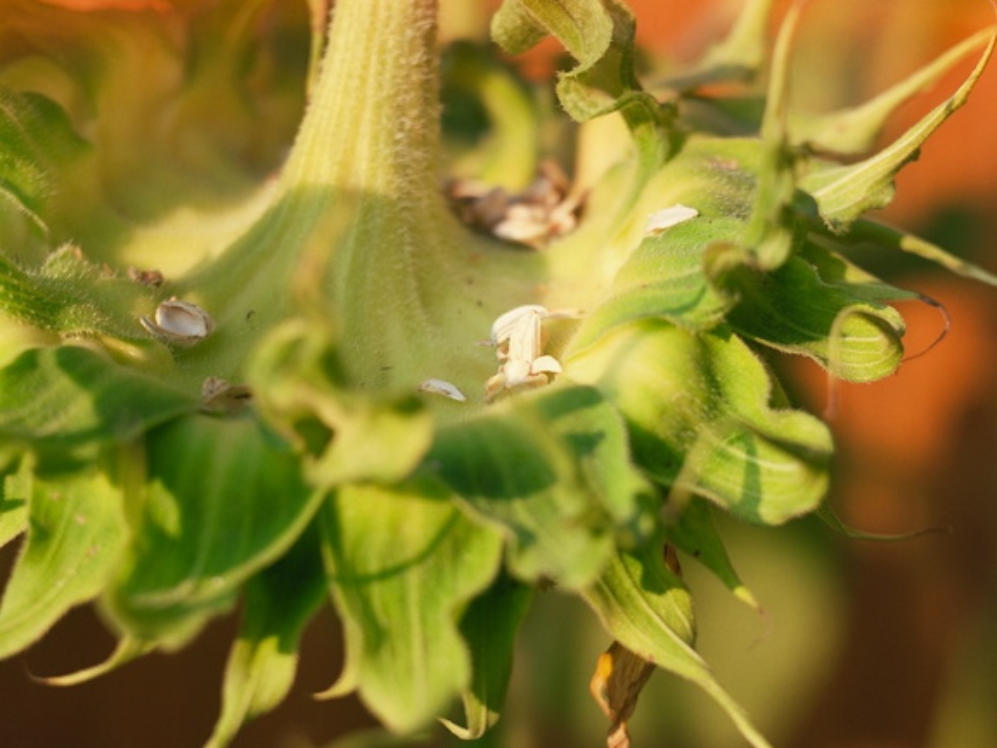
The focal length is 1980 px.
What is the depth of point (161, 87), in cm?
37.9
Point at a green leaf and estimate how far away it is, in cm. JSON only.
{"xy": [710, 418], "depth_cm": 29.5}
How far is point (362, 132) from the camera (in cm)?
33.6
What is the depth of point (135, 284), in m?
0.33
